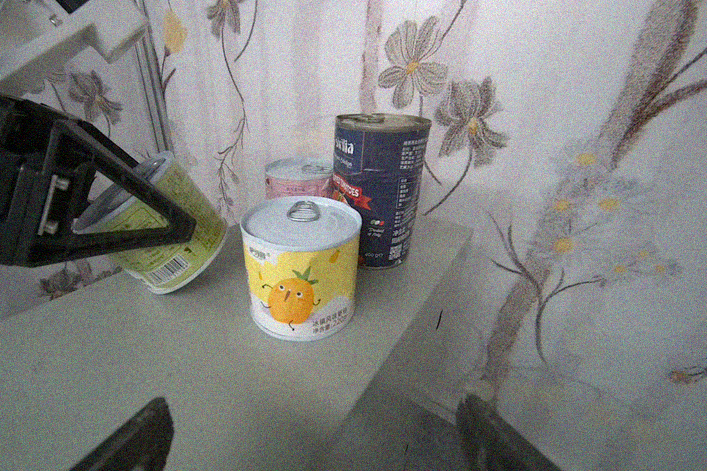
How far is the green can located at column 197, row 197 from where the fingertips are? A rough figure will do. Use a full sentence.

The straight-line distance between the gripper tips and the green can located at column 197, row 197 is 7 in.

